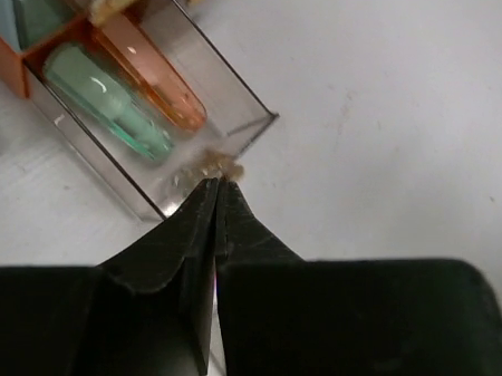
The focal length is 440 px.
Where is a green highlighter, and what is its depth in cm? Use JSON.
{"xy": [71, 70], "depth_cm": 23.6}
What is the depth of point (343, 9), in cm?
35.0
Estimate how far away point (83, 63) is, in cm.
23.9
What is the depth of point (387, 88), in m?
0.354
